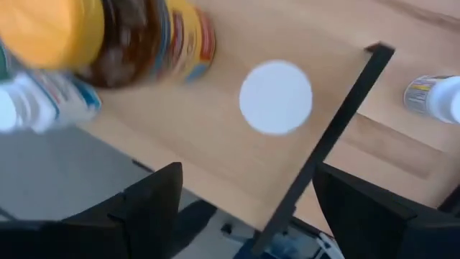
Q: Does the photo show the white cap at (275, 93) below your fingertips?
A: No.
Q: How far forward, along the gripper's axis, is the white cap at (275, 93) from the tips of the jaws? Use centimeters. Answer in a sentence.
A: The approach-axis offset between the TCP and the white cap at (275, 93) is 4.5 centimeters.
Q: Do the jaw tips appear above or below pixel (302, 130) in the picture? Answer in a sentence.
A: The jaw tips appear below pixel (302, 130) in the picture.
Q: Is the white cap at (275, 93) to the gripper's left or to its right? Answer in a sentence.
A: The side of the gripper that the white cap at (275, 93) is on is the right.
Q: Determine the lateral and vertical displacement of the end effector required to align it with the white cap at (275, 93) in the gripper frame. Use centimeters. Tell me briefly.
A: You'd move 1.8 centimeters to the right and 2.7 centimeters up.
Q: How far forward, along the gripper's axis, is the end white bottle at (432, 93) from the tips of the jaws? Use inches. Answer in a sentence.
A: The remaining forward travel before the fingers are even with the end white bottle at (432, 93) is 5.8 inches.
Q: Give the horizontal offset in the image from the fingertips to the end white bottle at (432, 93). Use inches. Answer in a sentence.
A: The side-to-side move that centers the gripper on the end white bottle at (432, 93) is 8.1 inches to the right.
